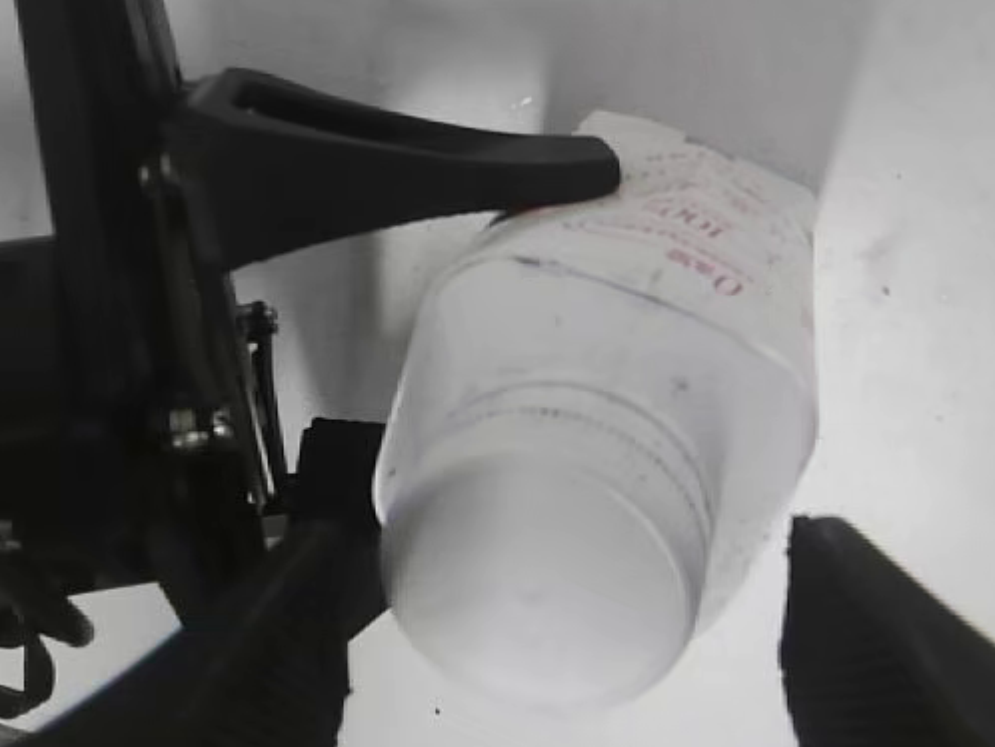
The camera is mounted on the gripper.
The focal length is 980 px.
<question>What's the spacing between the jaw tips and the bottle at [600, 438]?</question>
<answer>I estimate 0.8 in.</answer>
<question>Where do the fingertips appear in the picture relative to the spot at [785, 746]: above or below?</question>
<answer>In the picture, the fingertips are above the spot at [785, 746].</answer>
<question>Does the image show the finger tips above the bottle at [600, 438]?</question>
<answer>No.</answer>
